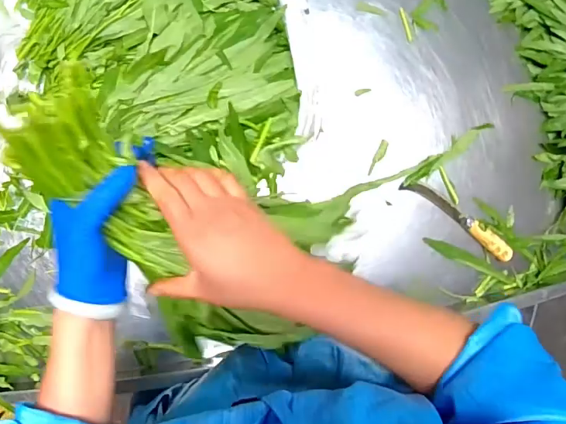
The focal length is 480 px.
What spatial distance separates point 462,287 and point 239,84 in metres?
0.435

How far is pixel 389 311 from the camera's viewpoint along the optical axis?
35.5cm

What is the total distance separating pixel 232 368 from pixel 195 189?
18.3 centimetres

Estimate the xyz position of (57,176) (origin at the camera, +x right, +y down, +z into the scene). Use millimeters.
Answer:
(-159, -27, 311)

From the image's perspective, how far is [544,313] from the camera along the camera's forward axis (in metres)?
1.409

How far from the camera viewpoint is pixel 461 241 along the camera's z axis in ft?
2.171

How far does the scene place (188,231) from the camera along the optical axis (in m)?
0.370

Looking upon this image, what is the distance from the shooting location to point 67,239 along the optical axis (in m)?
0.344

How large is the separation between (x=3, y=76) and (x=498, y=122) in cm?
73.9

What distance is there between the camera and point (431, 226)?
0.656 meters

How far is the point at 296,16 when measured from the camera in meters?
0.597

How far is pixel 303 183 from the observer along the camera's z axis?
63.5 cm

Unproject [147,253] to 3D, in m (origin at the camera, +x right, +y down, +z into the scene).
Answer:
(-0.113, 0.034, 0.386)

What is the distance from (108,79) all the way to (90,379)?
384 mm

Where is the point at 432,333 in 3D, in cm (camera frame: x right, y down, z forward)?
(12.0, 9.1, 35.2)

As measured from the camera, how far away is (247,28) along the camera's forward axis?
588 mm

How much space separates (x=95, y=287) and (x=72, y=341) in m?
0.053
